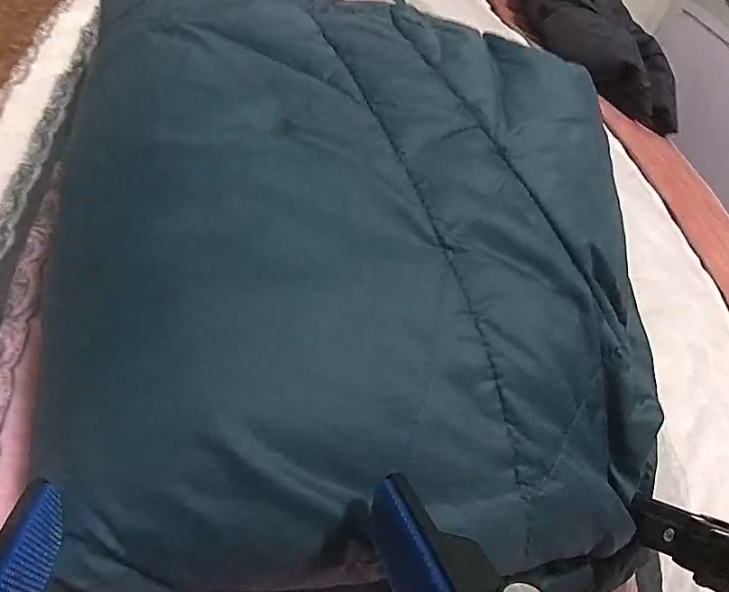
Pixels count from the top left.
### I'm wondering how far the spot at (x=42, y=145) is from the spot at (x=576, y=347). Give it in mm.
288

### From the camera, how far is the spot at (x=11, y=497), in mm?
158

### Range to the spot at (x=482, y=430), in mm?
144

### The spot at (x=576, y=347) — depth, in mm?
171

